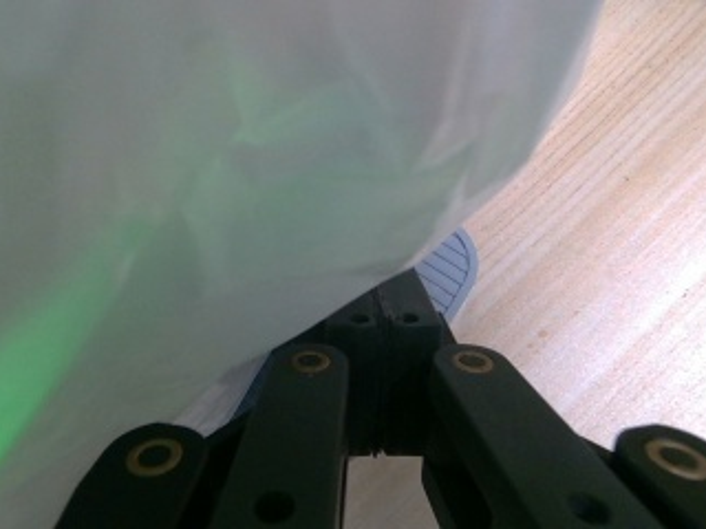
Q: How far away does the grey ribbed pedal at [448, 265] sit from the point where this was shot, in cm?
A: Approx. 12.1 centimetres.
Q: Calculate the distance from point [135, 294] to the grey ribbed pedal at [448, 265]. Measure in cm.
A: Approx. 8.3 centimetres.
Q: Given point [576, 503] and point [407, 371], return the one farther from the camera.
A: Point [407, 371].
Q: what is distance of point [109, 411] to the camera
Measure in cm.
A: Approx. 11.8 centimetres.
Q: What is the distance between the camera and point [391, 329], in cm?
A: Approx. 8.1 centimetres.
Q: Please report how much more distance separates the camera from point [135, 294] than from point [217, 450]. Measure in cm.
A: Approx. 6.2 centimetres.
